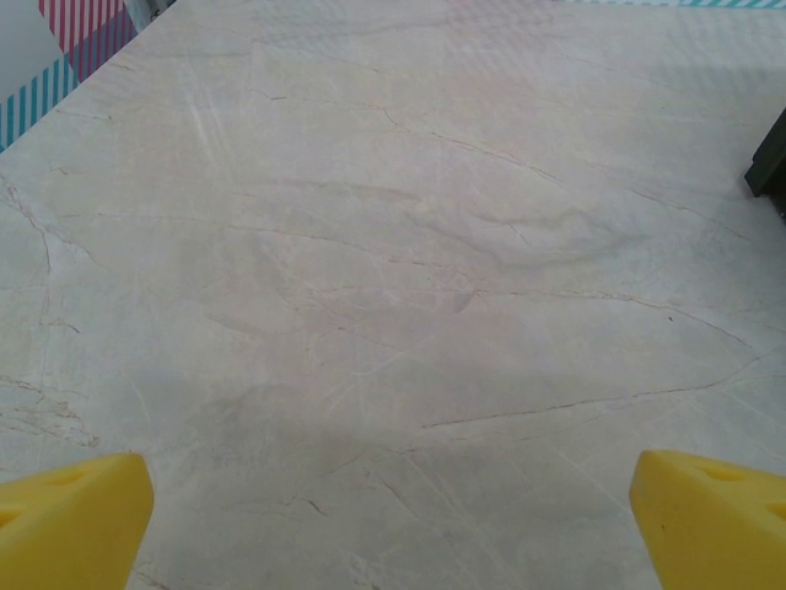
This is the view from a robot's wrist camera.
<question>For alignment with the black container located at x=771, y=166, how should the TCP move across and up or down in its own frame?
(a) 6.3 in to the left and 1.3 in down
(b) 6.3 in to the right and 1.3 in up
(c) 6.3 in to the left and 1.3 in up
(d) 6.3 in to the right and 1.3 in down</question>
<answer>b</answer>
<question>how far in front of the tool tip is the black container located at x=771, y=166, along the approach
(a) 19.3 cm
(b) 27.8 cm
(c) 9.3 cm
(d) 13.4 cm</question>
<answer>d</answer>
